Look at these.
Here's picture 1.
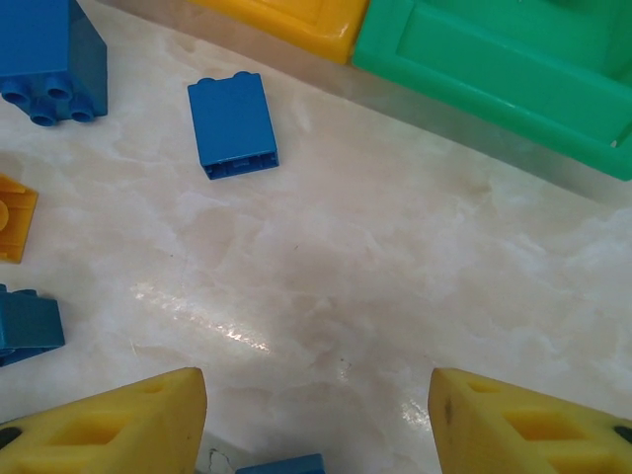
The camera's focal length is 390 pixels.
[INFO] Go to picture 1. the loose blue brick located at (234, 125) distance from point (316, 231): 5.6cm
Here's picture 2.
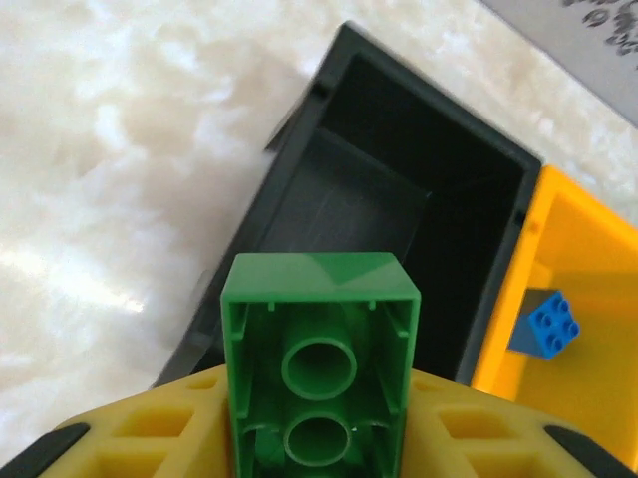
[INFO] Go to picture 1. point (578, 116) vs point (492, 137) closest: point (578, 116)
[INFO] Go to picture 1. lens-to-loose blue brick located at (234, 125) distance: 16.1cm
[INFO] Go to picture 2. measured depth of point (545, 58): 30.6cm
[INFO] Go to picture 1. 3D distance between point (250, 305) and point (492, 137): 13.4cm
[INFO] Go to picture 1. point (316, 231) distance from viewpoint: 16.6cm
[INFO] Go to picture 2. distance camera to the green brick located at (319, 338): 7.1cm
